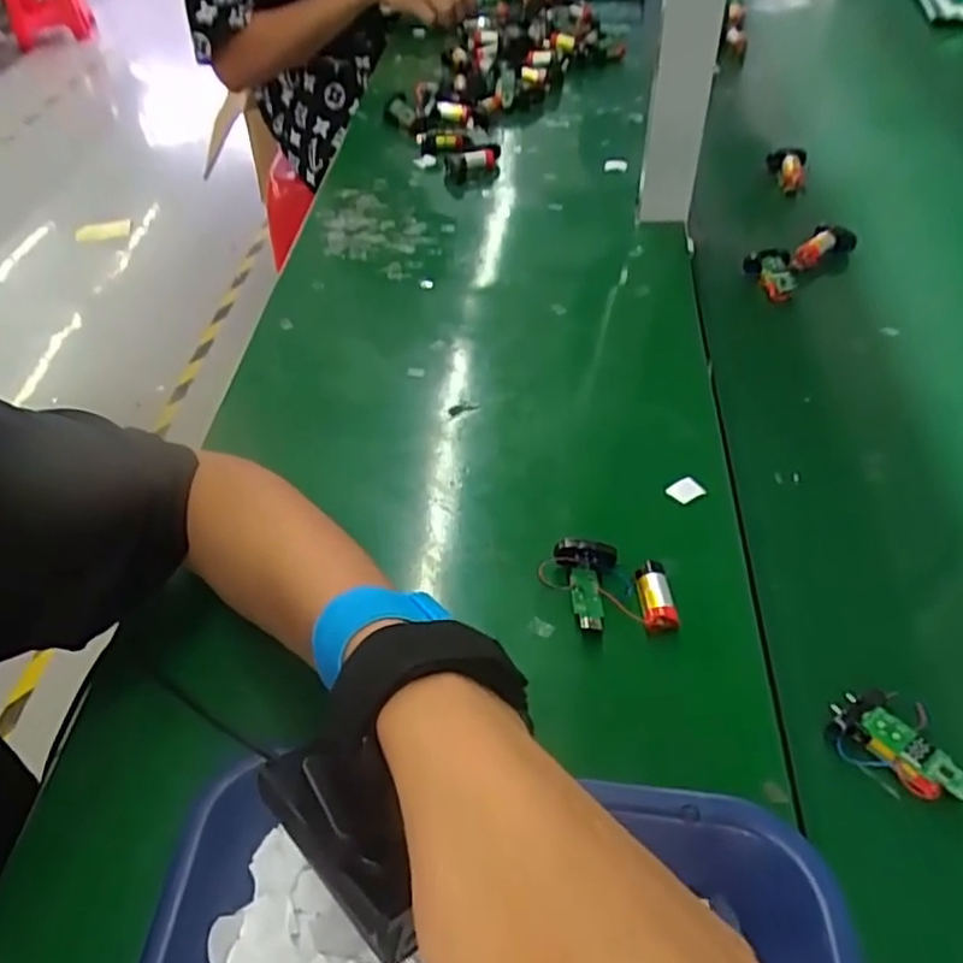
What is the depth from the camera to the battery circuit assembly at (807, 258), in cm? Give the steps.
Edge pixels: (766, 296), (853, 231)
Physical size across the line of sight ≈ 8.6 cm
Size in the image = sqrt((853 - 766)^2 + (296 - 231)^2) = 109 px
Focal length ≈ 730 px
Depth = focal length * physical size / size in the image = 730 * 8.6 / 109 = 57.6 cm
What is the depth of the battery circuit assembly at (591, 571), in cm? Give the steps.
Edge pixels: (539, 581), (668, 581)
Physical size across the line of sight ≈ 6.9 cm
Size in the image = 668 - 539 = 129 px
Depth = focal length * physical size / size in the image = 730 * 6.9 / 129 = 39.0 cm
